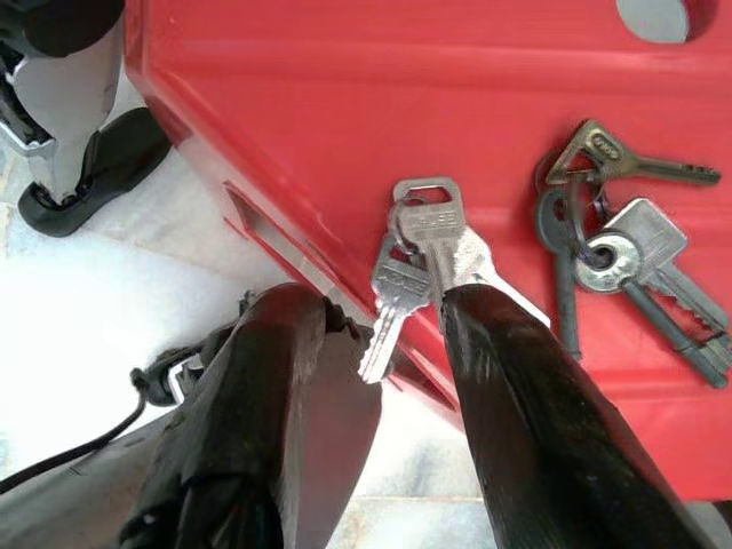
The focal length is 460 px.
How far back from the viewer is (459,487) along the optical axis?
595 mm

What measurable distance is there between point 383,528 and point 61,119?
580mm

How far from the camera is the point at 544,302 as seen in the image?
14.7cm

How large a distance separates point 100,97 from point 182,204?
0.22 metres

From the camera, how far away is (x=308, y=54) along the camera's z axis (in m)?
0.14

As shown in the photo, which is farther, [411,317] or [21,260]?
[21,260]

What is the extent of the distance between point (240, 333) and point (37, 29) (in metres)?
0.29

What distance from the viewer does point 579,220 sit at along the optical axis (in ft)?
0.44

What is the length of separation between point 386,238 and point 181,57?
8.4 centimetres

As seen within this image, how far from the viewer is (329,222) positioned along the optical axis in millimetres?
143

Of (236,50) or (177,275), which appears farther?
(177,275)

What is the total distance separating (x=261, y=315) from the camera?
82 millimetres

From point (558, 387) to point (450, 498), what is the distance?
24.13 inches

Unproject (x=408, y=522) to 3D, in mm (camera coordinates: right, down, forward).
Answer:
(65, 337, 593)

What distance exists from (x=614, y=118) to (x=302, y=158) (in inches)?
3.87

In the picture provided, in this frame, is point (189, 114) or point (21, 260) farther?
point (21, 260)

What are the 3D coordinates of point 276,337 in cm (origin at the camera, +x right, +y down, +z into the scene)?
(-1.3, 1.1, 7.3)

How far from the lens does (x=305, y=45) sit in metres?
0.14

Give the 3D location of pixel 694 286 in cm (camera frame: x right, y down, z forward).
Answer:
(10.2, 0.6, 13.6)

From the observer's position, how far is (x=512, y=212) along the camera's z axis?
5.66 inches

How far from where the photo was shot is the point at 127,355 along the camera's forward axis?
567mm
